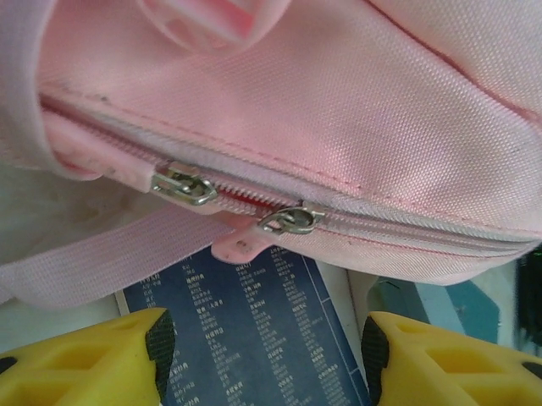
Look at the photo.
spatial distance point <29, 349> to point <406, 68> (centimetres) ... 10.5
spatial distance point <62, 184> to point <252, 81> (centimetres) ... 14.4
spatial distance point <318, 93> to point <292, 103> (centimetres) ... 0.7
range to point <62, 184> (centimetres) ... 18.0
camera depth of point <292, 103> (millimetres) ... 88
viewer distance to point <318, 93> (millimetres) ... 87
